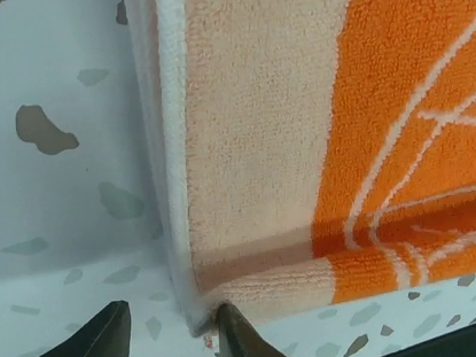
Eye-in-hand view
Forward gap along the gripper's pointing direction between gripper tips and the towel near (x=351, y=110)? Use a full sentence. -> The fingertips would draw even with the towel near (x=351, y=110) after a forward move of 3.6 cm.
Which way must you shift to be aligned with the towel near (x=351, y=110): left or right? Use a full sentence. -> In the photo, the towel near (x=351, y=110) is found to the right of the gripper.
